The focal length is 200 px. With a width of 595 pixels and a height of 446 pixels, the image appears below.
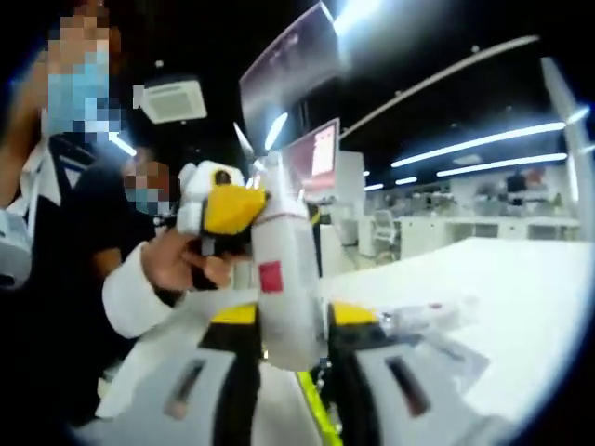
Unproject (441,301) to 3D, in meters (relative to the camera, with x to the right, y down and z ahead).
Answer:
(0.226, 0.127, 0.221)

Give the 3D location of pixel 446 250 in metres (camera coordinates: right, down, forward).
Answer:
(0.532, 0.108, 0.532)

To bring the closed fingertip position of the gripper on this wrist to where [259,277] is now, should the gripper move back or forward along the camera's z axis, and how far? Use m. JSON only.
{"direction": "back", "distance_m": 0.022}

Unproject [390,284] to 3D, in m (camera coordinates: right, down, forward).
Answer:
(0.186, 0.127, 0.335)

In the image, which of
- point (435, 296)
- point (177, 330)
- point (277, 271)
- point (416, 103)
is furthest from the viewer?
point (416, 103)

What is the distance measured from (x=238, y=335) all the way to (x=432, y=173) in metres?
5.351

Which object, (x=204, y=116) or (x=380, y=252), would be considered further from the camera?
(x=380, y=252)

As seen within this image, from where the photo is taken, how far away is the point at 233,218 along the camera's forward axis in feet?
0.385

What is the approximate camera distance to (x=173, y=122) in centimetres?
254.0

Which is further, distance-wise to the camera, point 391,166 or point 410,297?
point 391,166

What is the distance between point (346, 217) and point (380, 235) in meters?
1.162

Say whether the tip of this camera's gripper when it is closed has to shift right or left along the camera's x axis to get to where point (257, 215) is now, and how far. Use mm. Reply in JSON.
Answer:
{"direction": "left", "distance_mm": 35}

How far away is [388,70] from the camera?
1875 millimetres

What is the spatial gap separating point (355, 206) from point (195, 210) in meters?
4.273

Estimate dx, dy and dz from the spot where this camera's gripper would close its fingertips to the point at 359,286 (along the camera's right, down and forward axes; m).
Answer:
(0.112, 0.074, 0.222)

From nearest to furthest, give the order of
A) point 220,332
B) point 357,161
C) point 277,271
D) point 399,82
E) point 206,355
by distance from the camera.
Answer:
point 206,355 → point 220,332 → point 277,271 → point 399,82 → point 357,161

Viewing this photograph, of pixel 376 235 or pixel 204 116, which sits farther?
pixel 376 235

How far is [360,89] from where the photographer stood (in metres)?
2.478

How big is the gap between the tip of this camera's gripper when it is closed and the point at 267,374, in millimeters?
94

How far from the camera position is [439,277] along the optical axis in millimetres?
320

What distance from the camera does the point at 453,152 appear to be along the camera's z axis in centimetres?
340.7

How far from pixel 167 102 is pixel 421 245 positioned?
409.2 centimetres

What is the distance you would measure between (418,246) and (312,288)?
9.513ft

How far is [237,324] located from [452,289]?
35.7 centimetres

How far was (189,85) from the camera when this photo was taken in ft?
5.534

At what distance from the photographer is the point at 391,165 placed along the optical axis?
4713 mm

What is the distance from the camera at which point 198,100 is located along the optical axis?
2083 millimetres
